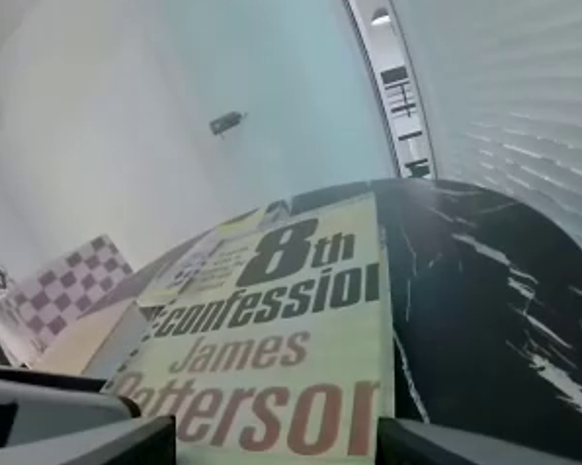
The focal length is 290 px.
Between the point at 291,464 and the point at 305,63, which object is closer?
the point at 291,464

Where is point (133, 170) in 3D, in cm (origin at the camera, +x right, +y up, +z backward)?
(-100.7, 42.0, -178.2)

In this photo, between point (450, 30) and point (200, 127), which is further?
point (200, 127)

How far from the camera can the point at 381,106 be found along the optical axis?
1465mm

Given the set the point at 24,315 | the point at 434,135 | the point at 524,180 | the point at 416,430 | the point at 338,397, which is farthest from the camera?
the point at 24,315

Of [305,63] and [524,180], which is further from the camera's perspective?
[305,63]

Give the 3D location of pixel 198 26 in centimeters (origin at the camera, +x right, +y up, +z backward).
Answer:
(-46.8, 109.1, -138.7)

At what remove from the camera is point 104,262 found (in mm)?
1398

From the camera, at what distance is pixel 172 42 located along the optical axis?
1433 mm

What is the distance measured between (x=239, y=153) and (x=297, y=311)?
5.319ft

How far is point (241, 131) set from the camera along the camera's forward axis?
1589 millimetres

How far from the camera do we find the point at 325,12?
51.26 inches

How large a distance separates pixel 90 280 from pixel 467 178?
1.56 m

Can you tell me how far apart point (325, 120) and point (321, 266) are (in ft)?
4.95

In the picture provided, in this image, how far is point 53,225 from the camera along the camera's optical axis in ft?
6.94

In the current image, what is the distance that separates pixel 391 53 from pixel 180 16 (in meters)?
1.09

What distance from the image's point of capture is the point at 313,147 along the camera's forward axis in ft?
5.17

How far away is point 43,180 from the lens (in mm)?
1946

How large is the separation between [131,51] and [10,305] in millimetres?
1462

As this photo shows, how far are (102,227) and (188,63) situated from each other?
134.9 centimetres

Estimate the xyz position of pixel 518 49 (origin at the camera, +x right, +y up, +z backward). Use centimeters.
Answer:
(25.5, 21.5, -27.0)

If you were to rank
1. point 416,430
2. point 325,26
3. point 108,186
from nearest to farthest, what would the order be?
point 416,430
point 325,26
point 108,186

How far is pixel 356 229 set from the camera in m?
0.15
